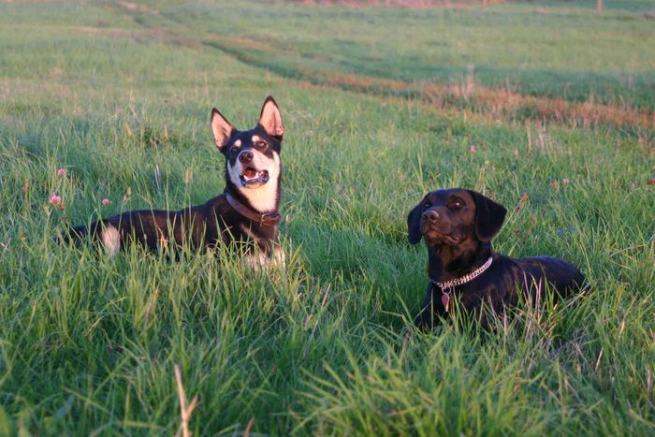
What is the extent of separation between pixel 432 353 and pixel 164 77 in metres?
17.5

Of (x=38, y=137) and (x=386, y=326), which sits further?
(x=38, y=137)

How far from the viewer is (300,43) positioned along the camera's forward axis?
30.9 meters

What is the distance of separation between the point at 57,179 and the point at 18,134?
1887 mm

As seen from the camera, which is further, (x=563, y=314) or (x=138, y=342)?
(x=563, y=314)

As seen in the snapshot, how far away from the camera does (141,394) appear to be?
213cm

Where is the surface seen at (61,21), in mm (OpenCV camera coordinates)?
(-16525, -12198, 39094)

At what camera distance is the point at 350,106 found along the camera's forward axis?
12.0 meters

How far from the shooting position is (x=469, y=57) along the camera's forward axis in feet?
86.5

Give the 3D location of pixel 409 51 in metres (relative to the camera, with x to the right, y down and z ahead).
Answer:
(3.65, -7.42, 28.06)

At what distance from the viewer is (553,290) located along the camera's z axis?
11.6ft

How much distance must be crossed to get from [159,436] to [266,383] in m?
0.52

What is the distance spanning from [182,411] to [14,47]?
26.6m

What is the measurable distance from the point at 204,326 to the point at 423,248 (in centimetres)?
197

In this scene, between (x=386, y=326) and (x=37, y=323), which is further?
(x=386, y=326)

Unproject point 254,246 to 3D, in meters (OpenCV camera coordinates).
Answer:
(-0.47, 0.18, 4.03)

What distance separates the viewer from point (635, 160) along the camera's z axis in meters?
6.97

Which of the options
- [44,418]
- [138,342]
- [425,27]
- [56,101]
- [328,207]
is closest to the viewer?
[44,418]

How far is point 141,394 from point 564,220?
3596mm

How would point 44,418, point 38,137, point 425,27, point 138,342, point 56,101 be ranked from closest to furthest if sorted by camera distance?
point 44,418, point 138,342, point 38,137, point 56,101, point 425,27

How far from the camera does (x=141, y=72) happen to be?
19.7 m

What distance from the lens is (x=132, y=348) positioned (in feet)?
8.34

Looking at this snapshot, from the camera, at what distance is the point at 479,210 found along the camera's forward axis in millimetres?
3465
